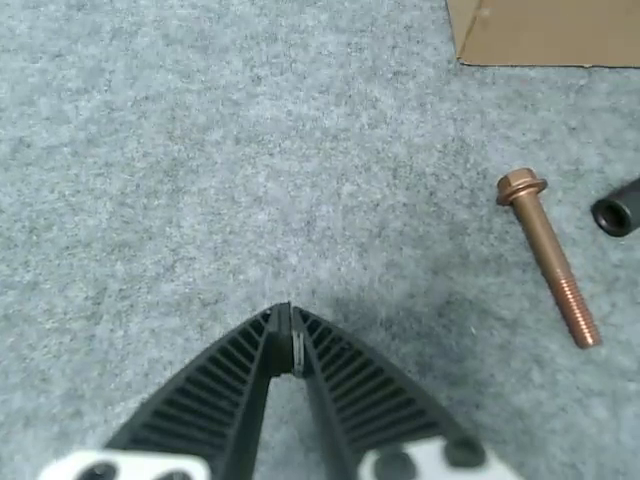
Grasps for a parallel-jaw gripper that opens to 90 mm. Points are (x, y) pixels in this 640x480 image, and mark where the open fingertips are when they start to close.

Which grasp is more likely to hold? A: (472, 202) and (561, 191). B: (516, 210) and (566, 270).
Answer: A

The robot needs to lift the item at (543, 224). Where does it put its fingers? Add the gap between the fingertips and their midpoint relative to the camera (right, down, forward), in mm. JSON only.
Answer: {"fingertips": [[503, 242], [576, 236]], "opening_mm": 32, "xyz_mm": [93, 0, 190]}

